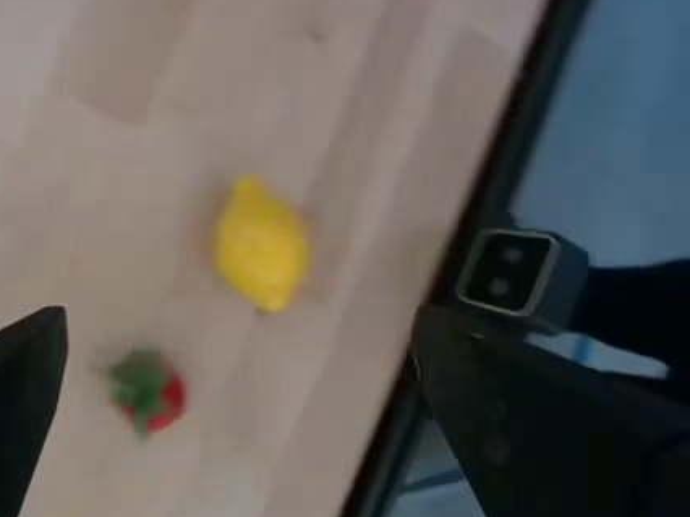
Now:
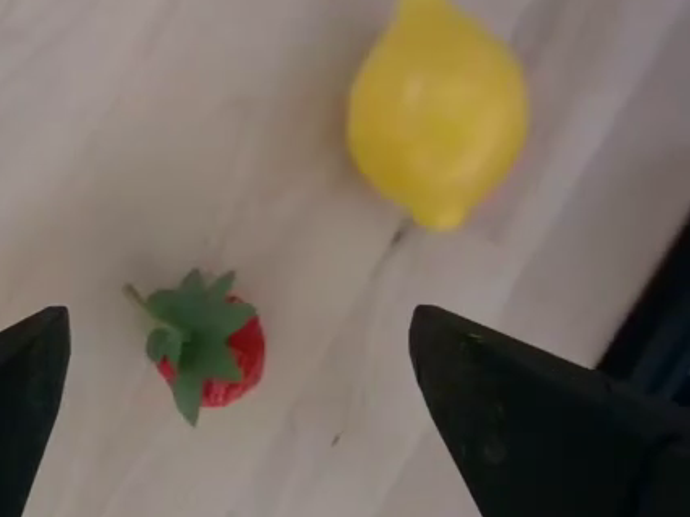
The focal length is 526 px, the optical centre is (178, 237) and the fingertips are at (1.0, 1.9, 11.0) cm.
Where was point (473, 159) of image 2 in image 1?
[281, 274]
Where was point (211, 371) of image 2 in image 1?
[153, 411]
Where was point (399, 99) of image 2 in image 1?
[239, 239]
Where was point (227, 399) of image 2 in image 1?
[163, 427]
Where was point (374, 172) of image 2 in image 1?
[230, 284]
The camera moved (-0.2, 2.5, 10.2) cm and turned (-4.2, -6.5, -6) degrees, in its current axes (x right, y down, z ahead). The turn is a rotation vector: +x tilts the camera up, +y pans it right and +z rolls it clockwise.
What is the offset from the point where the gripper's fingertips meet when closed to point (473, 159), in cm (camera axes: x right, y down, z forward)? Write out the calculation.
Match in image 1: (281, 274)
Lens distortion: small
With the camera's turn undone = (281, 274) rotated by (4.2, 6.5, 6) degrees = (342, 250)
Disparity in x = 342 - 473 = -131 px
Pixels from centre = 342 - 178 = 164 px
Depth = (focal length * move right - pixels from centre * move ahead) / disparity = (526 * (-0.2) - 164 * 10.2) / (-131) = (-105.2 - 1672.8) / (-131) = -1778 / (-131) = 13.6 cm
Right of the camera = (x - centre x) * depth / focal length = (473 - 178) * 13.6 / 526 = 7.6 cm
Down from the camera = (y - centre y) * depth / focal length = (159 - 237) * 13.6 / 526 = -2.0 cm
Offset = (right, down, depth) - fingertips = (7.6, -2.0, 13.6) - (1.0, 1.9, 11.0) = (6.6, -3.9, 2.6) cm
Would the fingertips close on that exact spot? no
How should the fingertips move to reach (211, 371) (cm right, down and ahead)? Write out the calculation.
Match in image 1: (153, 411)
Lens distortion: small, but the parallax is too slight for a reliable depth
Depth by eye: about 14.4 cm
Right of the camera = (x - centre x) * depth / focal length = (211 - 178) * 14.4 / 526 = 0.9 cm
Down from the camera = (y - centre y) * depth / focal length = (371 - 237) * 14.4 / 526 = 3.7 cm
Offset = (right, down, depth) - fingertips = (0.9, 3.7, 14.4) - (1.0, 1.9, 11.0) = (-0.1, 1.8, 3.4) cm
Would the fingertips close on that exact spot? no
